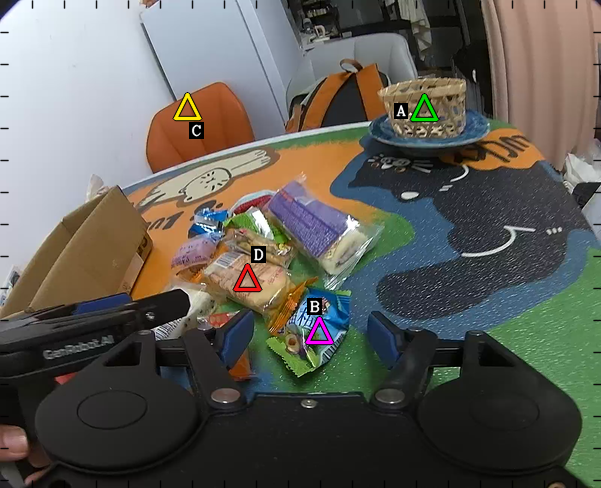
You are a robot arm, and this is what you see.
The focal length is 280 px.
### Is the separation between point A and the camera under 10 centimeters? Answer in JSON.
{"result": false}

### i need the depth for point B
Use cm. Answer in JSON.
{"result_cm": 15.7}

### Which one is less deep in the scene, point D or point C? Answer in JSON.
{"result": "point D"}

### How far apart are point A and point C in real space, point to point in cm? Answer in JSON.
{"result_cm": 111.0}

